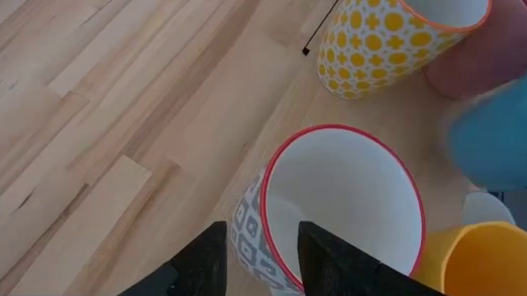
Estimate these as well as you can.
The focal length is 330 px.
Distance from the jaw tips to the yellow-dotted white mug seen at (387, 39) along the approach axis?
approximately 0.147 metres
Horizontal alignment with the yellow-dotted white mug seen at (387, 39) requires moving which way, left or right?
right
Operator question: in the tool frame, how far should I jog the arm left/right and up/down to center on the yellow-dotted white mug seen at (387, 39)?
right 0.092 metres and up 0.072 metres
